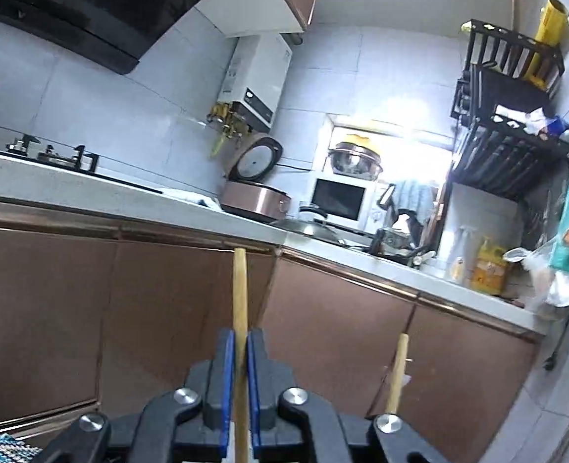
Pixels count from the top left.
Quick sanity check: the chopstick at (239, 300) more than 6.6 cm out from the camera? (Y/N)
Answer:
Y.
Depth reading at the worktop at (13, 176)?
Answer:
About 22.7 cm.
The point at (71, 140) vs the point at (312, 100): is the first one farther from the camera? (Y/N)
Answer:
N.
